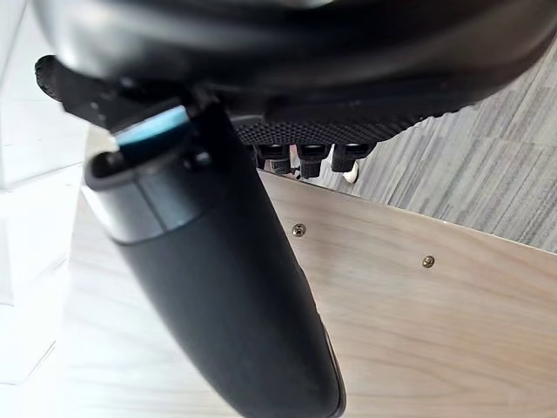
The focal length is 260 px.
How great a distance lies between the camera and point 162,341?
13.2 centimetres

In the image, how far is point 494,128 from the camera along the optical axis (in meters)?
0.854

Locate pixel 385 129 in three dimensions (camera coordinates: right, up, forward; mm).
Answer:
(28, 22, 72)

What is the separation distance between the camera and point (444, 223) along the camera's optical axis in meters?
0.168

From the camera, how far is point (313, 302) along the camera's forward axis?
7.1cm

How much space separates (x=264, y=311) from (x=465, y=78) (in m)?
0.060

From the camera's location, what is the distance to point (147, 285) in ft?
0.179

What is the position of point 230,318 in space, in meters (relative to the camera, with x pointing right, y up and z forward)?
(-0.011, -0.022, 0.054)

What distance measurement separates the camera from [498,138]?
0.837 meters

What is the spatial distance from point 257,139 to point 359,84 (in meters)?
0.038

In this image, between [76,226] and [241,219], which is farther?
[76,226]

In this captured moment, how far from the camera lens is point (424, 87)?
5.0 cm

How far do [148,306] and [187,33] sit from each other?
4.93 inches

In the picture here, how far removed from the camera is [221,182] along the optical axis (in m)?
0.050

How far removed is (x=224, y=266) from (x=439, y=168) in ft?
3.827

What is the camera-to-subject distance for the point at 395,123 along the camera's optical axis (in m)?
0.067

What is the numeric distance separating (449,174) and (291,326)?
112.1 centimetres

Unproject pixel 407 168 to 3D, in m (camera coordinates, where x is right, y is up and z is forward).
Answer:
(0.546, 0.187, 1.160)

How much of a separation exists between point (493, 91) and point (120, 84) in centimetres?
7.7

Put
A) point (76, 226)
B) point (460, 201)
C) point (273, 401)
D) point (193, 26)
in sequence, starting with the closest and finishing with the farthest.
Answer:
1. point (193, 26)
2. point (273, 401)
3. point (76, 226)
4. point (460, 201)

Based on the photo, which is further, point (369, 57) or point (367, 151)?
point (367, 151)

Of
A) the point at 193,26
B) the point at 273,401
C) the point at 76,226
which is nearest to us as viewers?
the point at 193,26

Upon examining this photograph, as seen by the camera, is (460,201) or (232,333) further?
(460,201)
